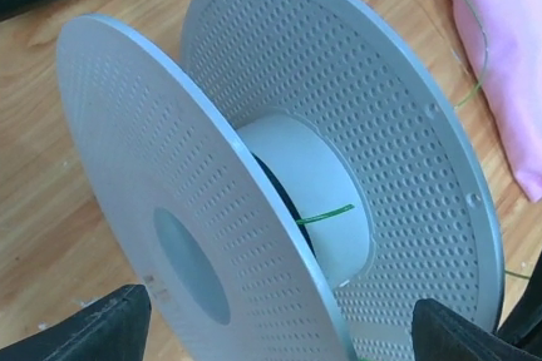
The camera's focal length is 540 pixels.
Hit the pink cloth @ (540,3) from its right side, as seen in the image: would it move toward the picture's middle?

yes

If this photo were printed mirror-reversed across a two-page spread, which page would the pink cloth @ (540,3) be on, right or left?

left

